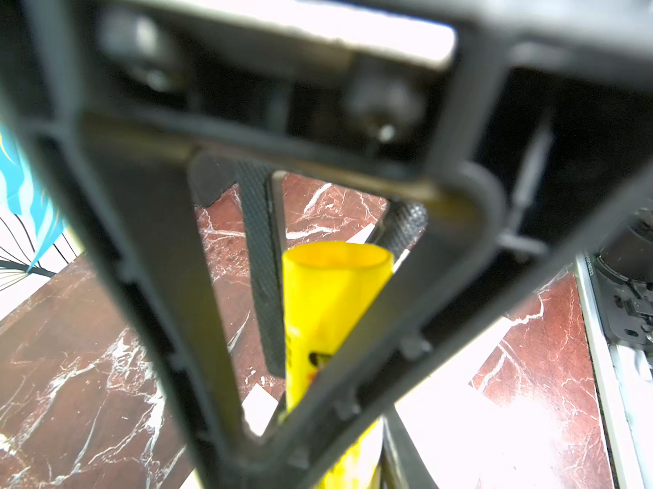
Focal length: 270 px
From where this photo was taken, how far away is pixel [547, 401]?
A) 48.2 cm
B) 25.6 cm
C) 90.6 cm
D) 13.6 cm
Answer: B)
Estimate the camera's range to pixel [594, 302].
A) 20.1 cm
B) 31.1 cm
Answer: B)
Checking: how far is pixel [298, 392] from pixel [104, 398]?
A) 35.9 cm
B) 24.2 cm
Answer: A)
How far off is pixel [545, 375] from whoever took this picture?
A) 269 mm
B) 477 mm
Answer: A)
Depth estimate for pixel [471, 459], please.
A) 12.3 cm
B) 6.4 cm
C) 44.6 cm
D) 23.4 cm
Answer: D)
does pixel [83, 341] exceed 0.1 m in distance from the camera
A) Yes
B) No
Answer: A)
